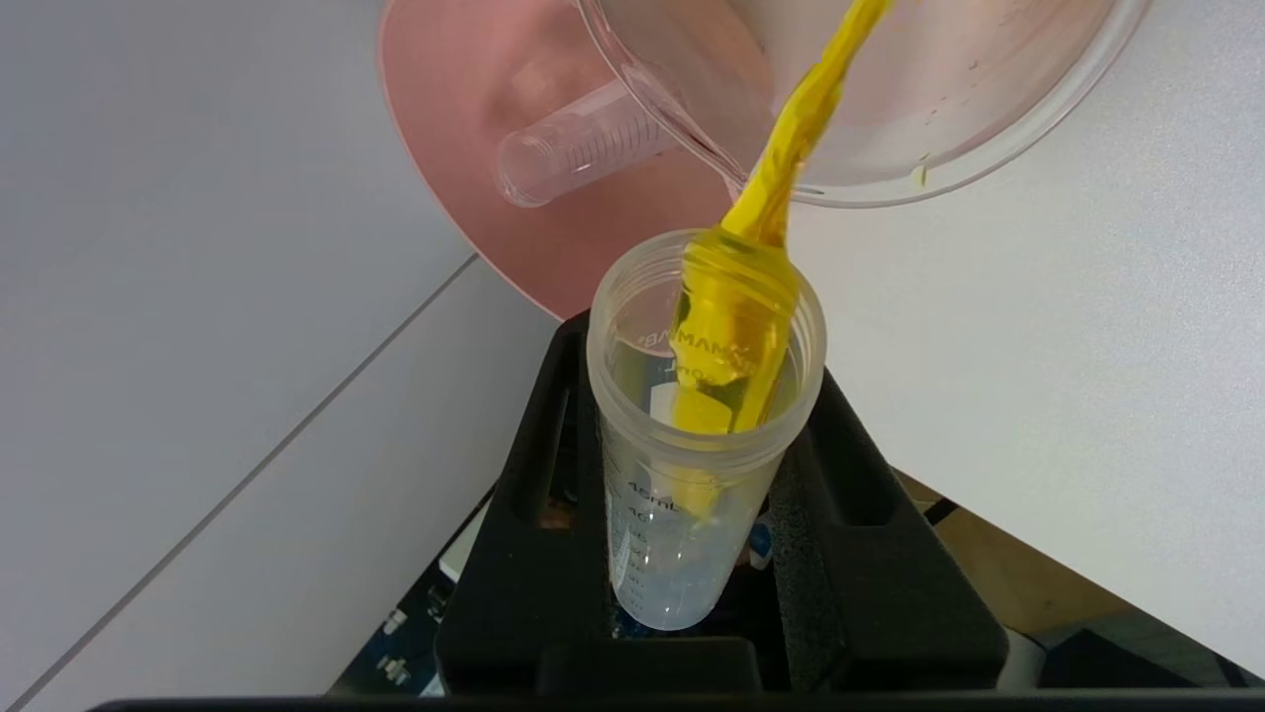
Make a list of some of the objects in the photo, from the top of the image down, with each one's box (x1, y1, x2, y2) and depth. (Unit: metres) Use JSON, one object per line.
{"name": "pink bowl", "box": [379, 0, 729, 319], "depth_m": 0.239}
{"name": "clear plastic tube", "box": [498, 80, 676, 208], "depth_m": 0.235}

